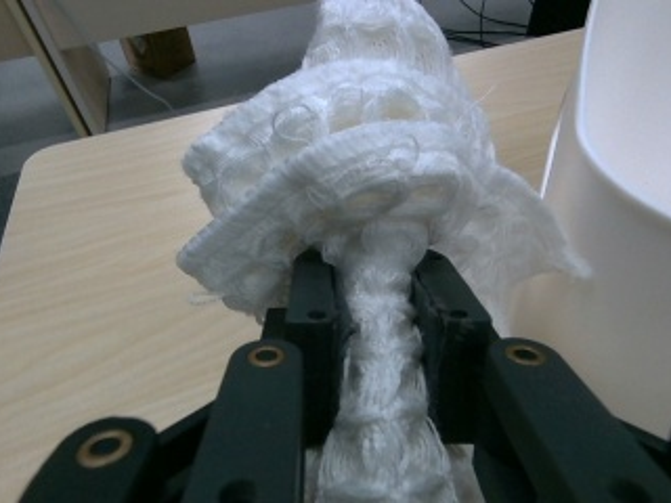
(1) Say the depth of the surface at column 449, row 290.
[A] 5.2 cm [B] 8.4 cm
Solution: B
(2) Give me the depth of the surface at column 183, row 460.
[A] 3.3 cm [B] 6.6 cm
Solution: B
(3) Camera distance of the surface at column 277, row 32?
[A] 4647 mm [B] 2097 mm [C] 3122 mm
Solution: B
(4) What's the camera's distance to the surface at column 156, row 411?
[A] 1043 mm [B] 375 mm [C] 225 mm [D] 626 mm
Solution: C
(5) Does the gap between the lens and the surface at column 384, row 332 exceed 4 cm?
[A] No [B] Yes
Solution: B
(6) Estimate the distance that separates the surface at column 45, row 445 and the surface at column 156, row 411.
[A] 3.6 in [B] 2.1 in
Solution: B
